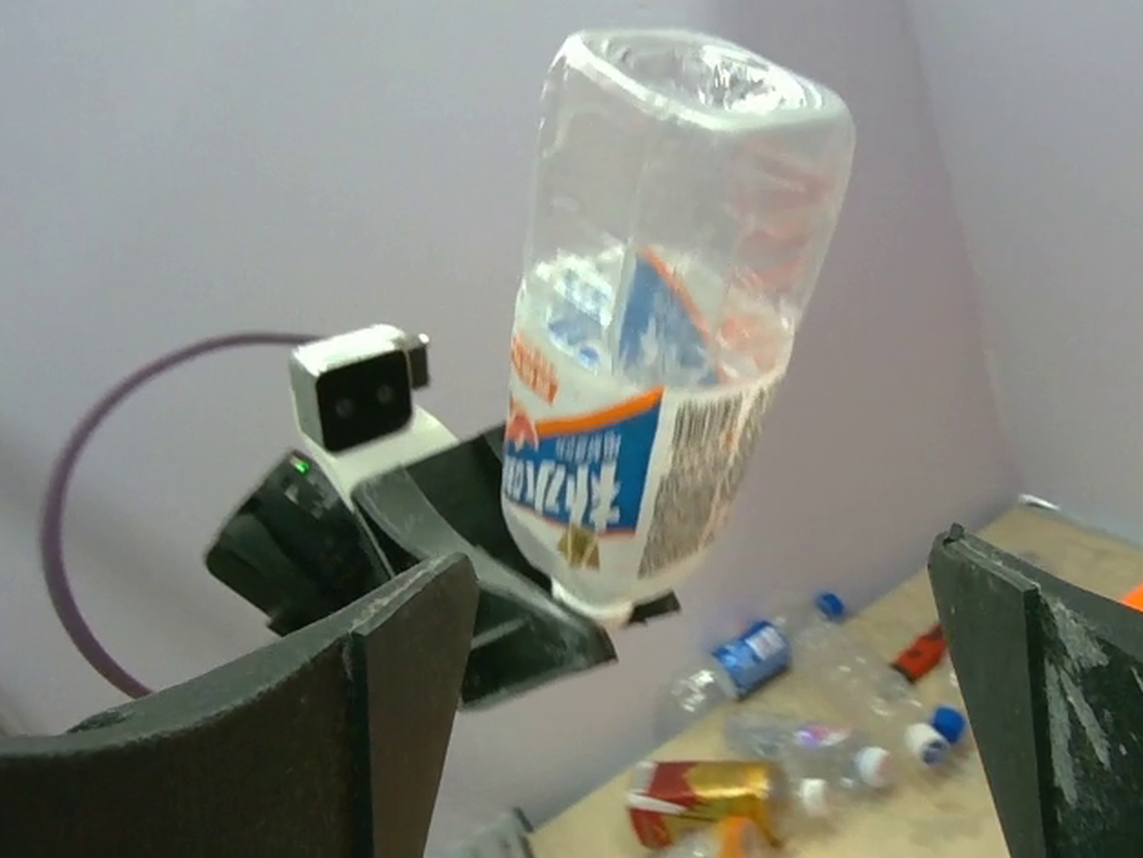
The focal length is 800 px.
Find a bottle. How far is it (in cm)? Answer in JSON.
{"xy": [696, 145], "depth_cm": 16.6}
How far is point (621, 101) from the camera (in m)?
0.165
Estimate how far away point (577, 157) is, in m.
0.175
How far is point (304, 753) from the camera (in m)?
0.086
